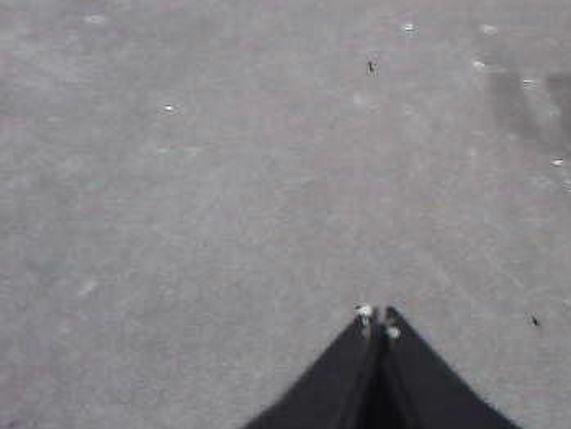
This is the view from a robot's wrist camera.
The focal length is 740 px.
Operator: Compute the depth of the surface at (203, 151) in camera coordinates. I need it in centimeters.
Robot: The depth is 41.2 cm.
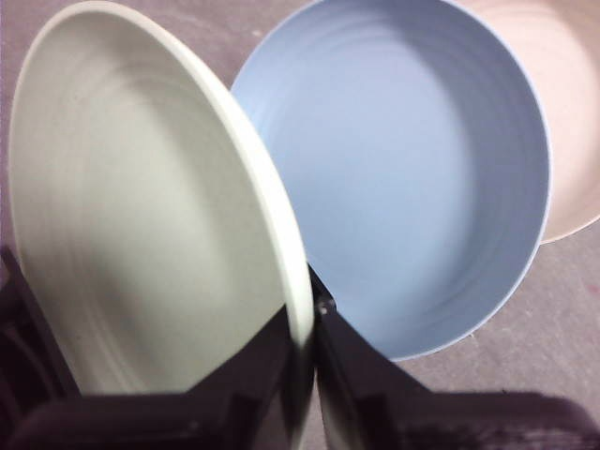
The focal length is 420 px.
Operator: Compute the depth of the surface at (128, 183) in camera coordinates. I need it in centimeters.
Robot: The depth is 18.0 cm.
